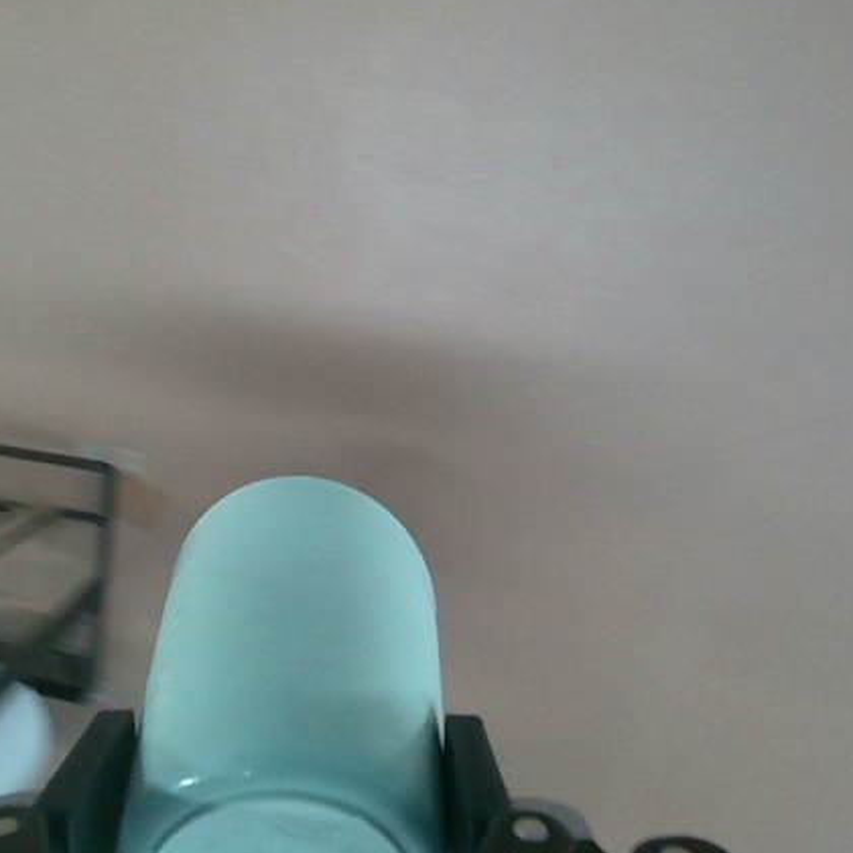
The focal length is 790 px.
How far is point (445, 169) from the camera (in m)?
0.34
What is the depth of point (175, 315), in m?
0.37
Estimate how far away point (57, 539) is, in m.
0.40
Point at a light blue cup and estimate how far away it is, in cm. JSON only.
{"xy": [285, 789], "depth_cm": 12.3}
